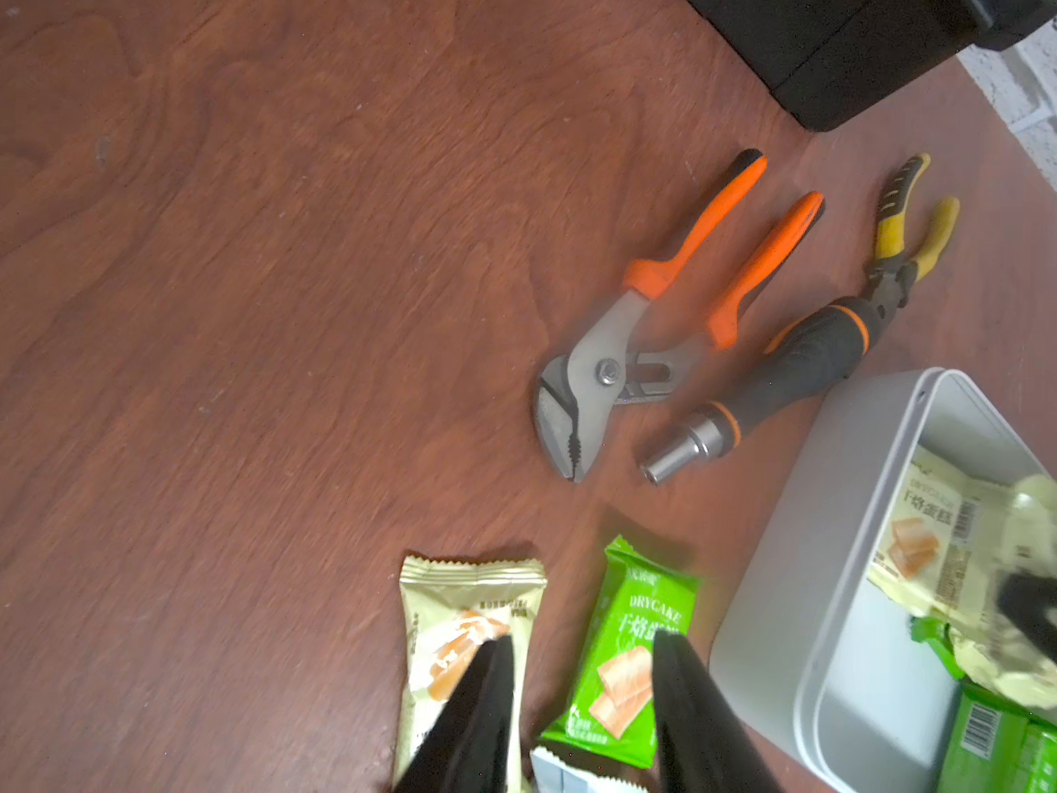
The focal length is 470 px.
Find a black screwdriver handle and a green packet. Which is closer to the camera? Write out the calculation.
Black screwdriver handle: at (814, 353), depth ≈ 22.9 cm
Green packet: at (646, 602), depth ≈ 19.5 cm
Comparison: 19.5 < 22.9
Answer: green packet
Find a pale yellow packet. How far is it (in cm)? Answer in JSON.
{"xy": [469, 605], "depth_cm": 16.9}
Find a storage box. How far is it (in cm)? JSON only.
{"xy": [823, 675], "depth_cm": 17.8}
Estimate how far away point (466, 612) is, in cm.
16.7
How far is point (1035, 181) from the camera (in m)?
0.406
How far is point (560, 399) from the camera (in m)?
0.196
